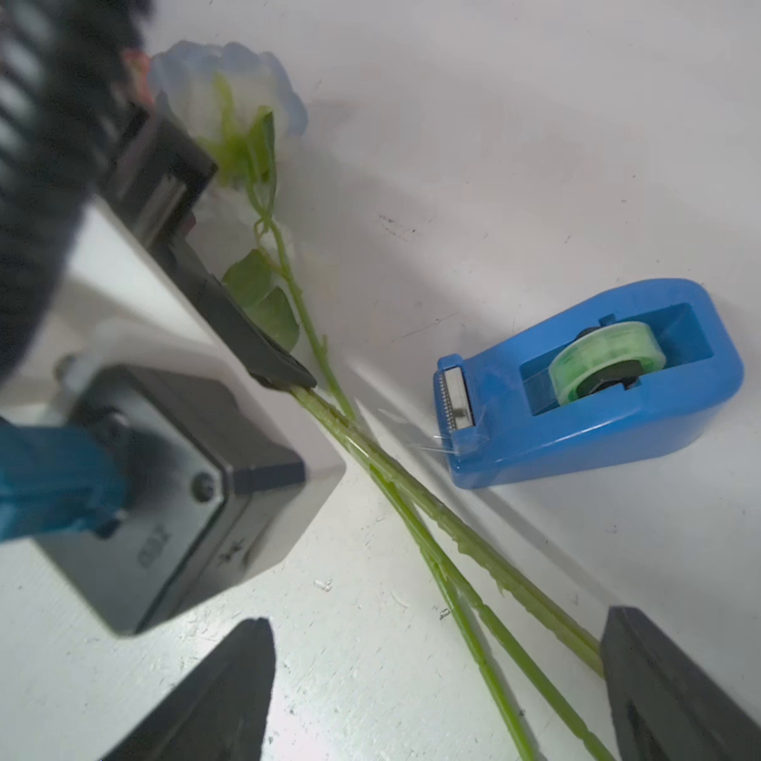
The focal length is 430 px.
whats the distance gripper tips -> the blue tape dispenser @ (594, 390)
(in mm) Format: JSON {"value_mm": 119}
